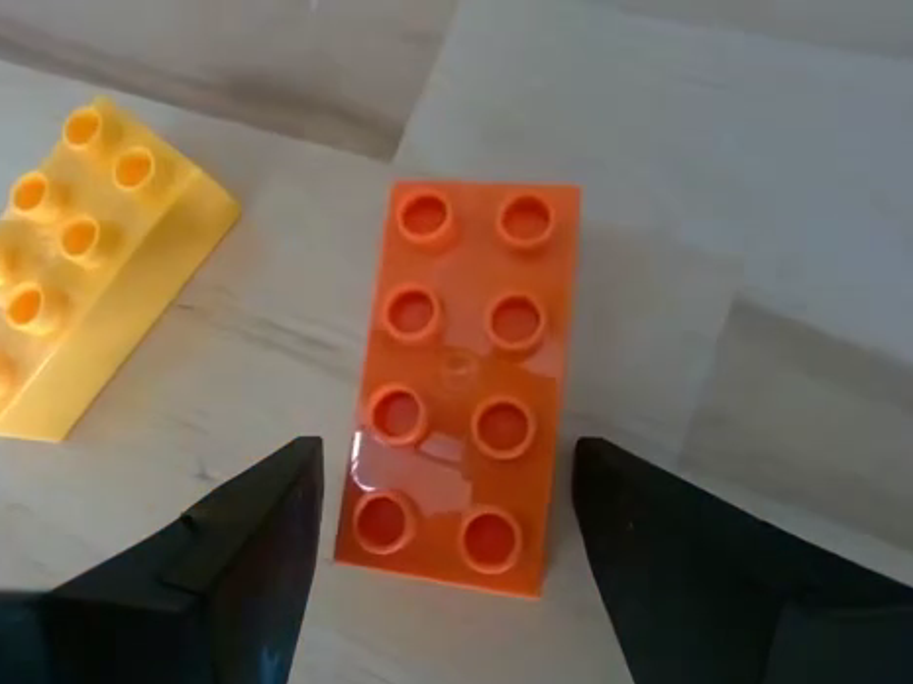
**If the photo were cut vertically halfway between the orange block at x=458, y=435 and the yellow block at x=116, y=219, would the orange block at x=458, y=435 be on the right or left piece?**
Right

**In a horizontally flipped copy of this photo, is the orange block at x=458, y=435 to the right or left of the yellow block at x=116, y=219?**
Left

